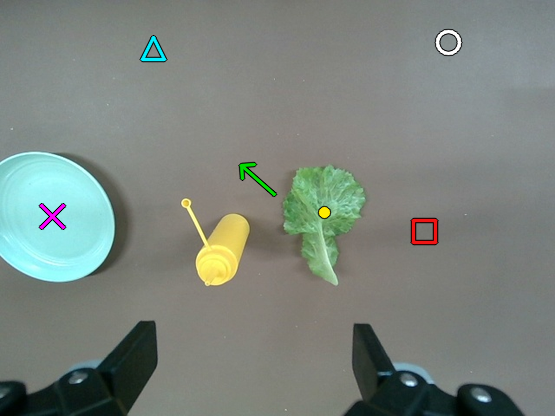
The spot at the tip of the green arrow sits 489 mm from the camera.
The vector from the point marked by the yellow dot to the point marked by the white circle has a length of 282 mm.
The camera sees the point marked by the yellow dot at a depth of 482 mm.
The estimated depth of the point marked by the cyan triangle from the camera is 453 mm.
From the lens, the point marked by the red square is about 508 mm away.
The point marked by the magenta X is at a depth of 509 mm.
